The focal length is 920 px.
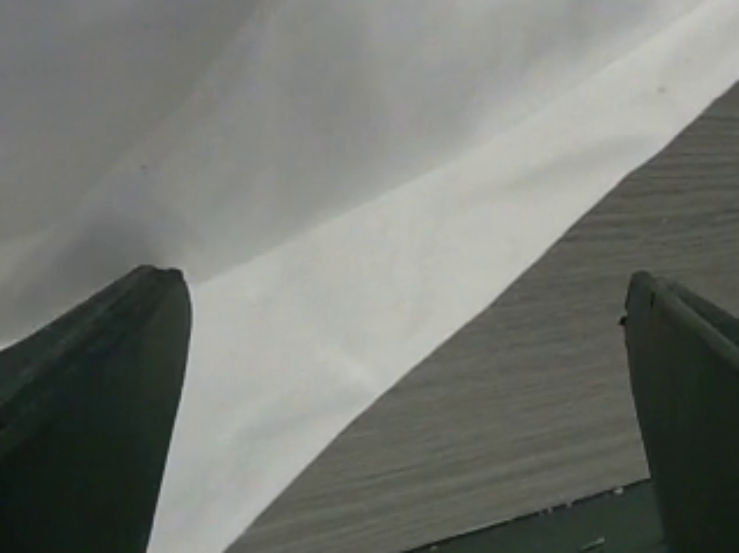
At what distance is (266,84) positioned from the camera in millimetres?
179

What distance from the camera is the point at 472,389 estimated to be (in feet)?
0.896

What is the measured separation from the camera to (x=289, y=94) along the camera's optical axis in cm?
18.2

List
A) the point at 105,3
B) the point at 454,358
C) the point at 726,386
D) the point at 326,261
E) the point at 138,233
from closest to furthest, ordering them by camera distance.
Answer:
the point at 726,386 → the point at 105,3 → the point at 138,233 → the point at 326,261 → the point at 454,358

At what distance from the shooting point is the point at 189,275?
0.647 feet

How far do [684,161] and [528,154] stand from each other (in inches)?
2.45

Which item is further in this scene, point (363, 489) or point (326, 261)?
point (363, 489)

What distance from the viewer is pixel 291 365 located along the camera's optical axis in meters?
0.228

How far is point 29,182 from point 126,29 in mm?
33

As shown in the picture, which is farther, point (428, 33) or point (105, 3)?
point (428, 33)

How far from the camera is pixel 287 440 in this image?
23.7 cm

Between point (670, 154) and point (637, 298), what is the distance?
0.125 meters

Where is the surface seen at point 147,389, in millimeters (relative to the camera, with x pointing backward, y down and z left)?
(-131, 15, 31)

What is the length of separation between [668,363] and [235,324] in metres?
0.113

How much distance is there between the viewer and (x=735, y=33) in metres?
0.218

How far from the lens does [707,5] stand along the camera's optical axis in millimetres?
211

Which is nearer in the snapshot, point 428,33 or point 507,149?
point 428,33

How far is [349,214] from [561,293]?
0.087 m

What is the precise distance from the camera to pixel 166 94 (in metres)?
0.170

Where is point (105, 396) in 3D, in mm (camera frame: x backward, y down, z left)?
(-113, 14, 31)

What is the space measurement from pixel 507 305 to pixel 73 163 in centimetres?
13.2

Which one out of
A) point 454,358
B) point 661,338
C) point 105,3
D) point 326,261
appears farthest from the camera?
point 454,358

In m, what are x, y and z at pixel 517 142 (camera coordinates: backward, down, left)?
(-0.220, -0.033, -0.036)
